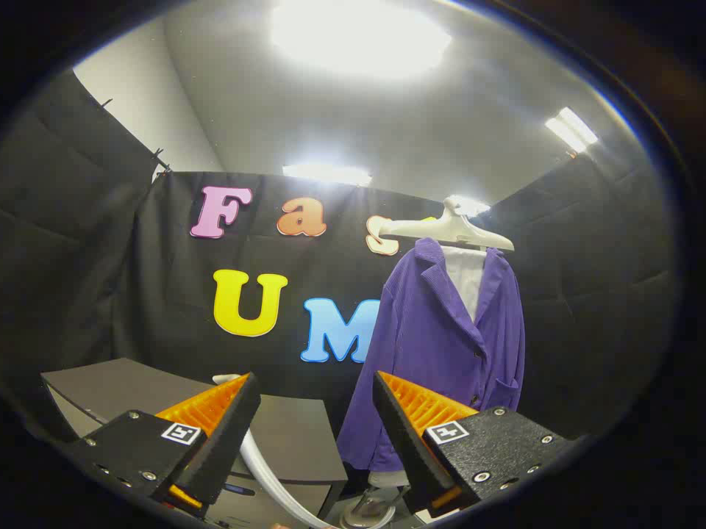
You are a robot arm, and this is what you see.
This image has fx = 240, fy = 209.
Has the grey table at pixel x=287, y=433 got more than 20 cm of space between it and the camera? Answer: yes
Has the purple jacket at pixel x=437, y=353 got more than 90 cm of space between it and the camera? Answer: no
Has pixel x=179, y=128 got more than 280 cm of space between it and the camera? Answer: no
Has pixel x=180, y=341 got more than 200 cm of space between it and the camera? Answer: no
Has pixel x=306, y=421 got more than 90 cm of space between it and the camera? Answer: no
Has pixel x=135, y=255 got more than 140 cm of space between it and the camera? Answer: no
